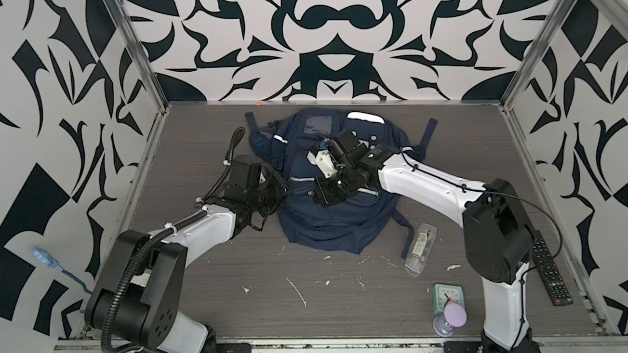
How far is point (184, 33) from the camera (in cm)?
108.3
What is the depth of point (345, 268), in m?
0.89
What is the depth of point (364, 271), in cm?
88.4
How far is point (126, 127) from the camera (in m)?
1.08
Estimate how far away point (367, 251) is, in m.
0.91
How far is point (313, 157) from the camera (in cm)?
86.5
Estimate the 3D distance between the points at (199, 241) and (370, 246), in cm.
48.5
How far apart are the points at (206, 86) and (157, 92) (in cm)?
15.8
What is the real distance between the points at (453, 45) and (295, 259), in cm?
79.1
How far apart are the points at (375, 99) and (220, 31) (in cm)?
56.1
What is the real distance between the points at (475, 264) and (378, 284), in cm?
35.3
